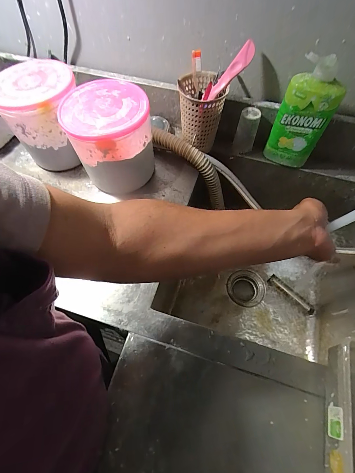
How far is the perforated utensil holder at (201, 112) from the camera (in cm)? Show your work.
Edges: (211, 71), (189, 144)
Actual size ≈ 16.7 cm
Size in pixels = √((211 - 189)² + (144 - 71)²) = 76 px
Focal length ≈ 250 px
Depth = focal length × actual size / size in pixels = 250 × 16.7 / 76 = 54.9 cm
